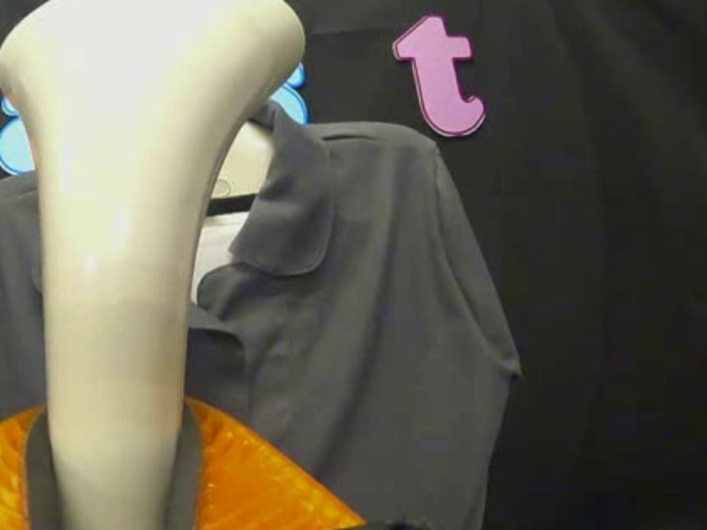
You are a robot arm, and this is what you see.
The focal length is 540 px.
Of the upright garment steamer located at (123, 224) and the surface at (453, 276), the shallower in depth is the upright garment steamer located at (123, 224).
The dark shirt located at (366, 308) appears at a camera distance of 0.407m.
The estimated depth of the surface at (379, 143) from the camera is 0.426m.
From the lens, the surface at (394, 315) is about 0.413m away.
